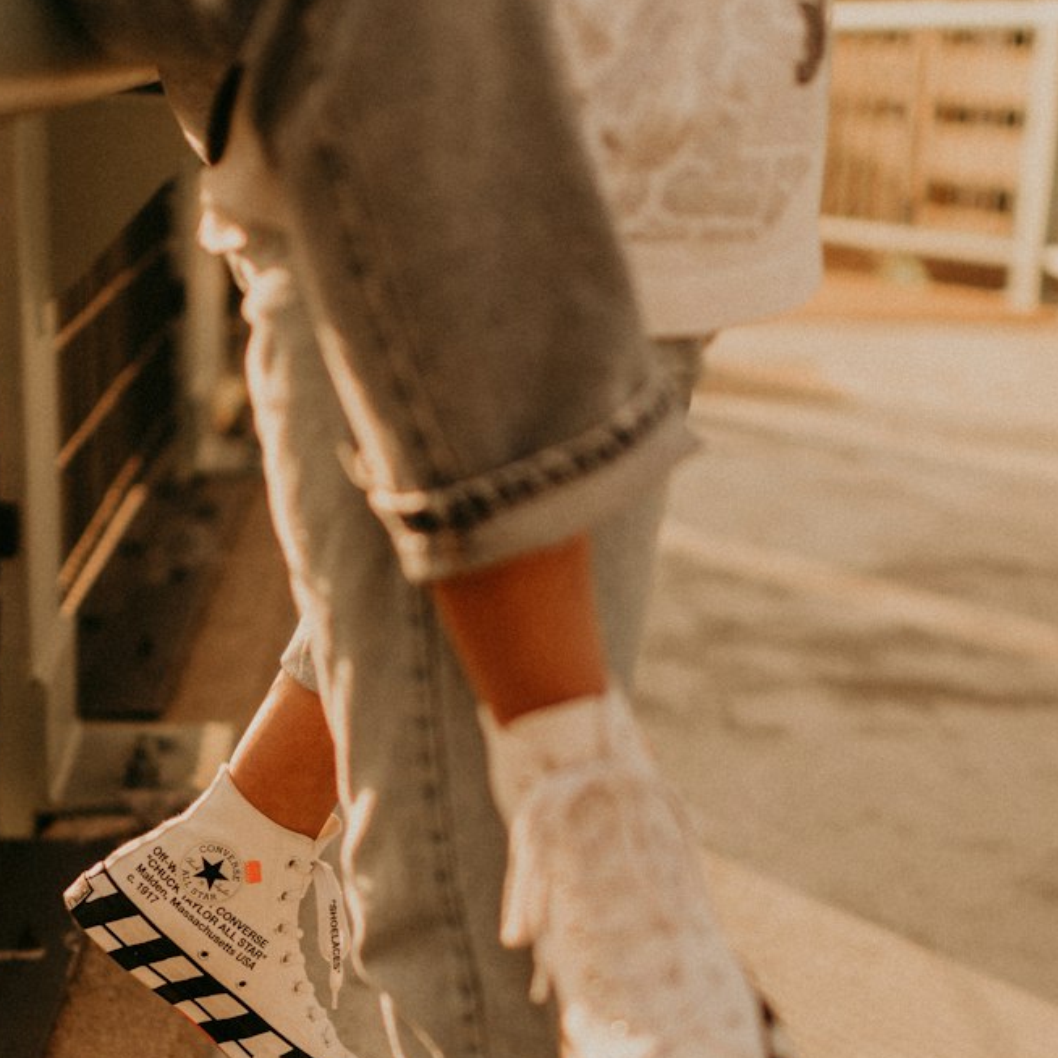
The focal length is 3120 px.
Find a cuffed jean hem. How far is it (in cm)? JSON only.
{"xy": [534, 494], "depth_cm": 133.9}
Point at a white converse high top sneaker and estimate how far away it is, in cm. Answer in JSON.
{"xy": [641, 966], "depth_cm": 139.9}
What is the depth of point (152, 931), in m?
1.889
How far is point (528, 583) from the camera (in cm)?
136.8
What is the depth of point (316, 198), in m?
1.330
